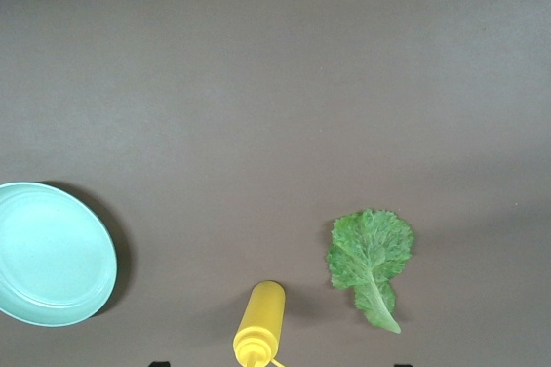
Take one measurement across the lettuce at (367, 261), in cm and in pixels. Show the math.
True size ≈ 13.8 cm
Opposite edges: (360, 311), (375, 210)
Apparent size = sqrt((375 - 360)^2 + (311 - 210)^2) = 102 px
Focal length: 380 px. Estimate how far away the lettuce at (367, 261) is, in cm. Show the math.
Depth = focal length * true size / apparent size = 380 * 13.8 / 102 = 51.4 cm
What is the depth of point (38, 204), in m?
0.487
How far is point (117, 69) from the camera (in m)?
0.450
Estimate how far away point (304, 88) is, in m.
0.457
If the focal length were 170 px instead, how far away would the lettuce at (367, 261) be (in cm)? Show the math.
Depth = focal length * true size / apparent size = 170 * 13.8 / 102 = 23.0 cm
